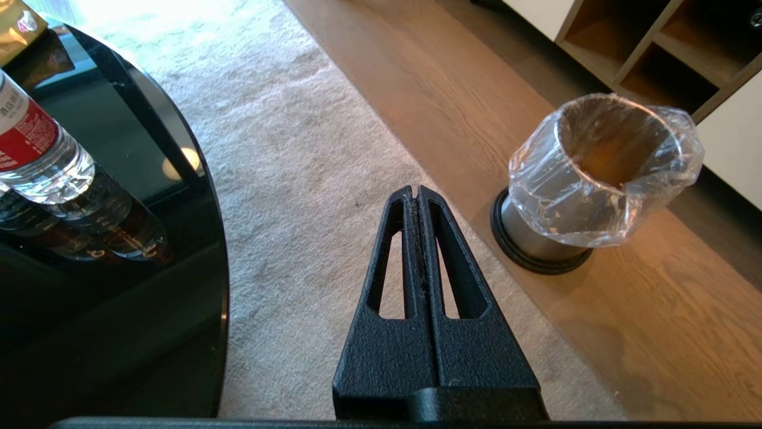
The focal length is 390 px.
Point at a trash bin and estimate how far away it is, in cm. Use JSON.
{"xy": [609, 157], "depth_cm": 70.8}
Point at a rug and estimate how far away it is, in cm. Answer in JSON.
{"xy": [311, 162], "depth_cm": 92.6}
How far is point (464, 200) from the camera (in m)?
0.903
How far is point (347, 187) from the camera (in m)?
0.899
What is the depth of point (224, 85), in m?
1.026
